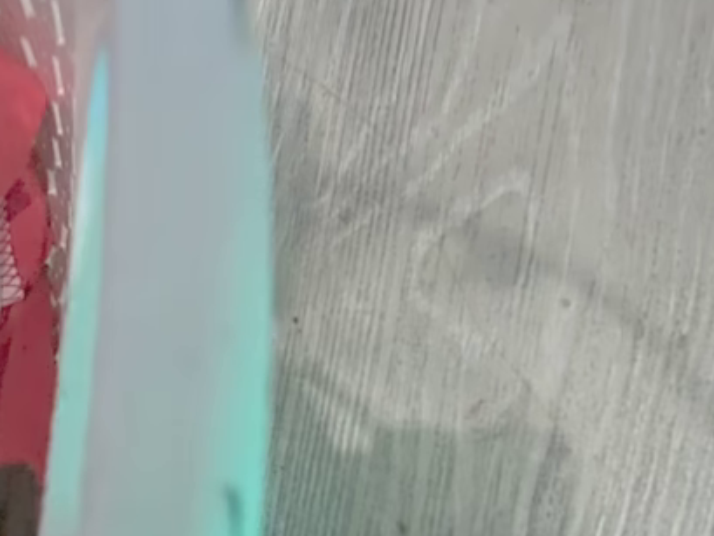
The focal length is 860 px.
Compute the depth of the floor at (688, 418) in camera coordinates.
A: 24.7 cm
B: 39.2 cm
A
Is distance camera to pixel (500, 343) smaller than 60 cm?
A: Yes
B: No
A
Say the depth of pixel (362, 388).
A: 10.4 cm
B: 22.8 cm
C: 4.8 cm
B
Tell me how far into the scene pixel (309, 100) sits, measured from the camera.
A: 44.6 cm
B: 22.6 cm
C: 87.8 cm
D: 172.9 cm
B
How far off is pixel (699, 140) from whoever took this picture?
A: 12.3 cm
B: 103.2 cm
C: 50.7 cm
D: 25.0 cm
D
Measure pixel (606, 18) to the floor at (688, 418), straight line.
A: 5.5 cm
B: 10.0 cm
B
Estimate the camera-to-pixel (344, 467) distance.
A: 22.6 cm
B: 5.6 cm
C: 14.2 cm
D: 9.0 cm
A
